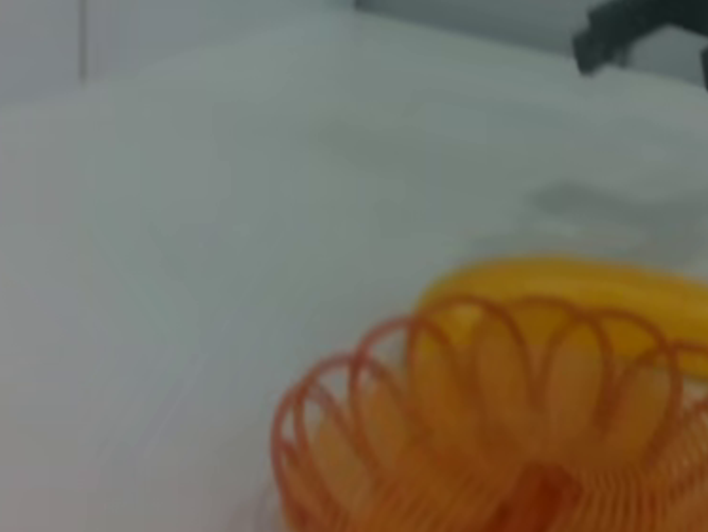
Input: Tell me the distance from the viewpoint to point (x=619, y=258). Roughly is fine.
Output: ~0.57 m
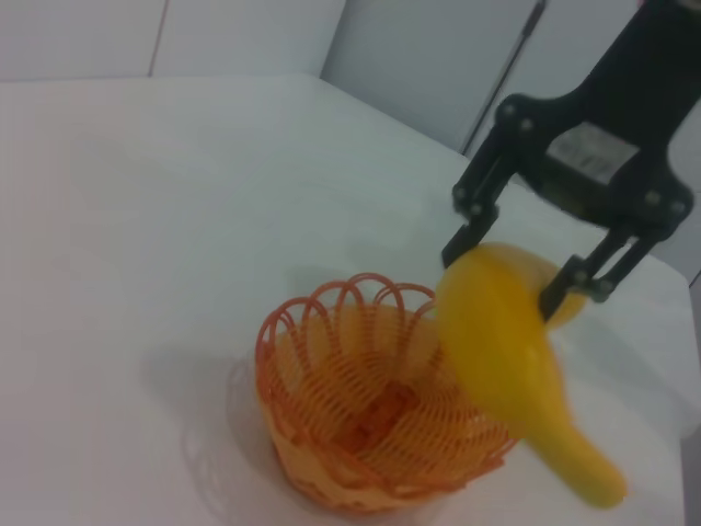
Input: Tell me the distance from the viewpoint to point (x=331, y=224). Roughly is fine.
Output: ~0.54 m
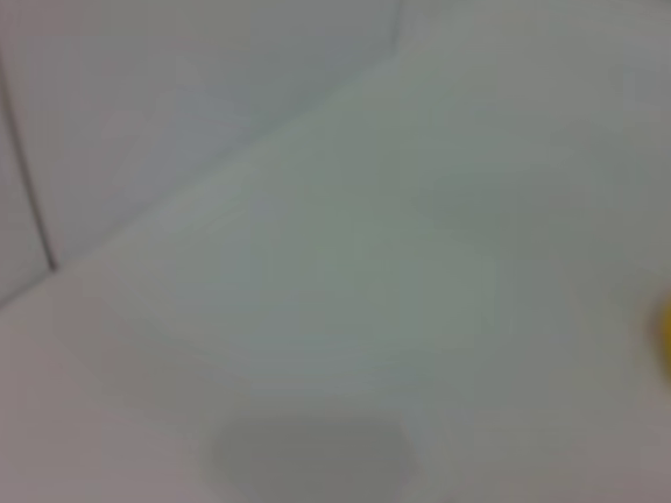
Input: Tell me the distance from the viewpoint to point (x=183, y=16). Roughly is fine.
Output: ~0.43 m
